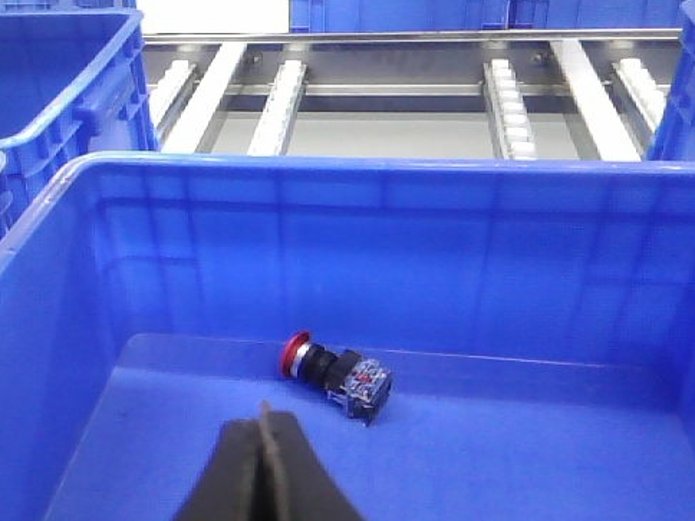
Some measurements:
### The gripper needs to line up with the blue bin at <530, 465>; what side-to-side move does that take, in cm?
right 17.4 centimetres

### Advance the TCP 20 centimetres along its approach direction: would it remain short of the blue bin at <530, 465>?
yes

